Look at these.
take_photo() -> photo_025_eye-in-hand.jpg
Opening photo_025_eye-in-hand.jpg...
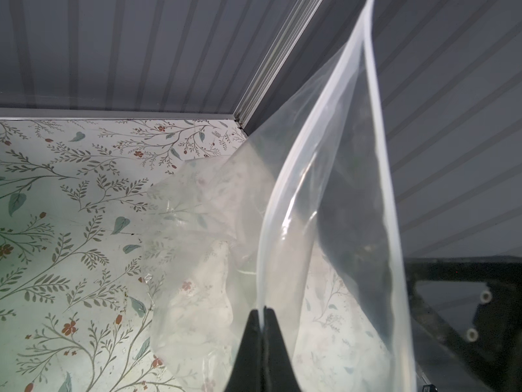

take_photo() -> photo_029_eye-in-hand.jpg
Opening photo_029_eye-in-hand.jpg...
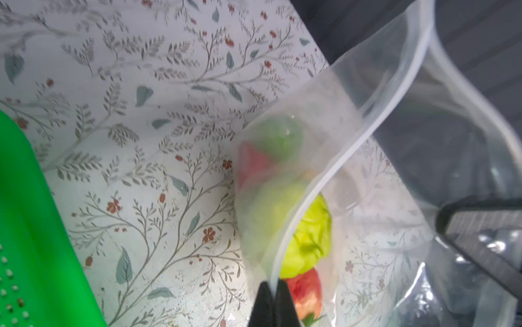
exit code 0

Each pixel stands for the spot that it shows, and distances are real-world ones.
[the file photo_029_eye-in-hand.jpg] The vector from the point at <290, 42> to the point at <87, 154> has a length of 39.1 centimeters.
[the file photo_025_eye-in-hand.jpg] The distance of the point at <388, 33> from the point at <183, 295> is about 58.2 centimeters.
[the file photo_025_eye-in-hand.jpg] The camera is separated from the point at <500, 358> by 11.3 centimeters.
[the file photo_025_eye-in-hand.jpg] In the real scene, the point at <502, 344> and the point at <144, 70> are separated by 56.6 centimeters, point to point.
